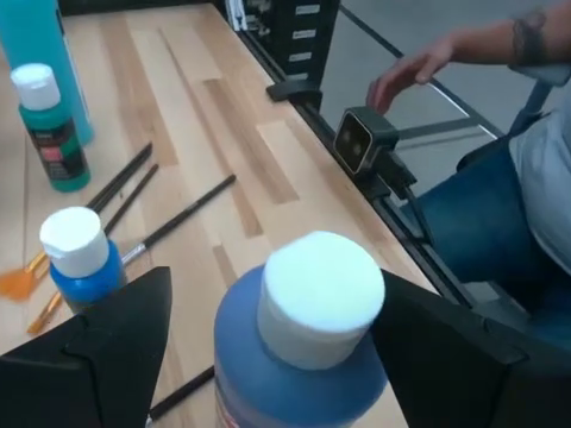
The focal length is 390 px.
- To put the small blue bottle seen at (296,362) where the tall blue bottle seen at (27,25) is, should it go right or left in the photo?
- left
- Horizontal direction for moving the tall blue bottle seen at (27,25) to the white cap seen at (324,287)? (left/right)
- right
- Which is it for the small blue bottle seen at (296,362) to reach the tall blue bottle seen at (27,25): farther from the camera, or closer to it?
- farther
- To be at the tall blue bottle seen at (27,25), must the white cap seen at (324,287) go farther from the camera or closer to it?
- farther
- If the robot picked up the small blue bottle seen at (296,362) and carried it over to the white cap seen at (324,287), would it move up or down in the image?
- up
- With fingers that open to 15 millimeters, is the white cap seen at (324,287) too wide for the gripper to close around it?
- yes
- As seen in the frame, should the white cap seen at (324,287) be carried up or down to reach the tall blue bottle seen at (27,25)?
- up
